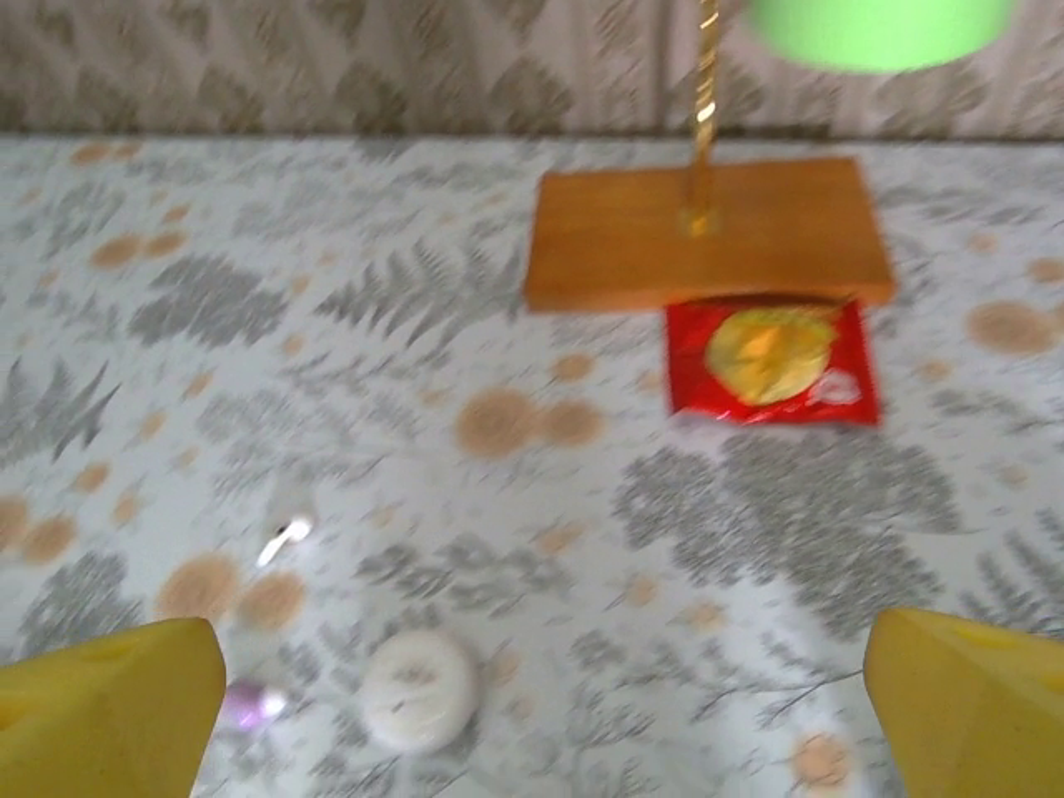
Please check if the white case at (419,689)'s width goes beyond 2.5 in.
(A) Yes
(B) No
(B) No
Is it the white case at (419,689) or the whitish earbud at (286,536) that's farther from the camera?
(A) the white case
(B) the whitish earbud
(B) the whitish earbud
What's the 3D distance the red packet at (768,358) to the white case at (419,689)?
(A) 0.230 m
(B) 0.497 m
(A) 0.230 m
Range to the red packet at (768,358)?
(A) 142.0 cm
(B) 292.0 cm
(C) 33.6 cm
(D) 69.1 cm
(C) 33.6 cm
